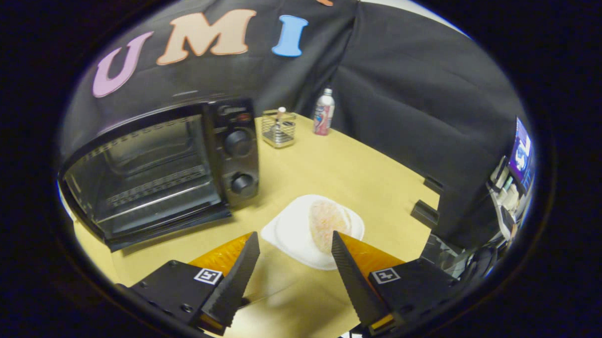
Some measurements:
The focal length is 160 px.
Query: From the viewpoint of this shot, is the pink-labelled bottle at pixel (324,112) under 40 cm away?
Result: no
Query: I need to know which of the pale round bread at pixel (326,222) and the table at pixel (356,175) is farther from the camera.
Result: The table is the farther one.
Query: Pick the nearer of the white plate at pixel (289,230) and the point at (240,126).
Result: The point at (240,126) is in front.
